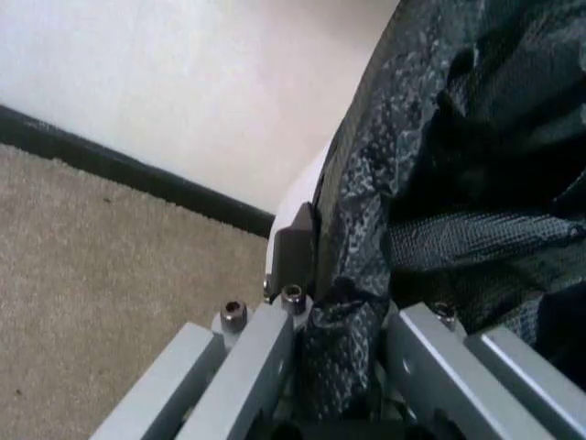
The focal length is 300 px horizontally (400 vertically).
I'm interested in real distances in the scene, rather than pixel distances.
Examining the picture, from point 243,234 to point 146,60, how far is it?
29.6 centimetres

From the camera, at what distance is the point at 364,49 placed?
0.374 meters

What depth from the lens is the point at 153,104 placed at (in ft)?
1.325

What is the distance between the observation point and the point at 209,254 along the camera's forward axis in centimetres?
53.3

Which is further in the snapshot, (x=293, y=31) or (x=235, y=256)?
(x=235, y=256)

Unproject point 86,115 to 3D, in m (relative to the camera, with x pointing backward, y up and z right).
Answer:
(-0.407, 0.108, -0.286)

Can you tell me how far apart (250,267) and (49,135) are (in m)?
0.346

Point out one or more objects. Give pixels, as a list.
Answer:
- bin wall [298, 196]

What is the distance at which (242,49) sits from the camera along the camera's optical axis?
14.33 inches

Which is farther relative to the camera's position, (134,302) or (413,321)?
(134,302)

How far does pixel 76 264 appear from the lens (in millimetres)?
411

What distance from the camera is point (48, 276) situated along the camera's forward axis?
0.388 meters

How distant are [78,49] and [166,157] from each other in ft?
0.505

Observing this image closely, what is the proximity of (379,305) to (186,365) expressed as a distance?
52 mm

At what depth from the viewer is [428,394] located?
0.242ft

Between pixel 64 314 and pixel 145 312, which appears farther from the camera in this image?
pixel 145 312

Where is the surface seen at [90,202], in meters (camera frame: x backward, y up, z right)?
(-0.452, 0.021, -0.312)

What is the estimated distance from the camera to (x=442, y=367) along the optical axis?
0.224 ft
